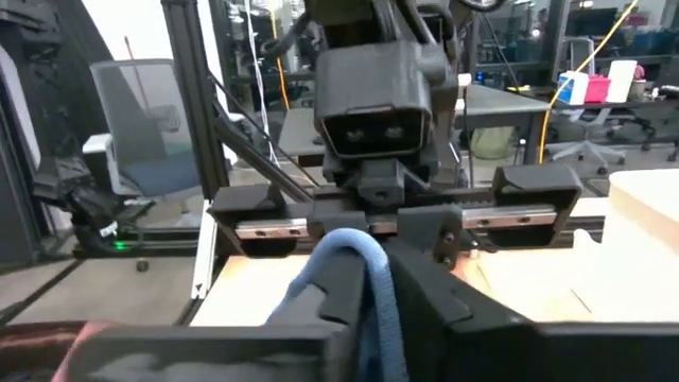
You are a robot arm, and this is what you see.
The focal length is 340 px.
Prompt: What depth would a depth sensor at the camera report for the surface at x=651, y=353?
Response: ~35 millimetres

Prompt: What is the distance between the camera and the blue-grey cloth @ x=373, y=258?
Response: ~88 millimetres

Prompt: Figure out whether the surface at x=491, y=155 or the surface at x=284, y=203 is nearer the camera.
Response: the surface at x=284, y=203

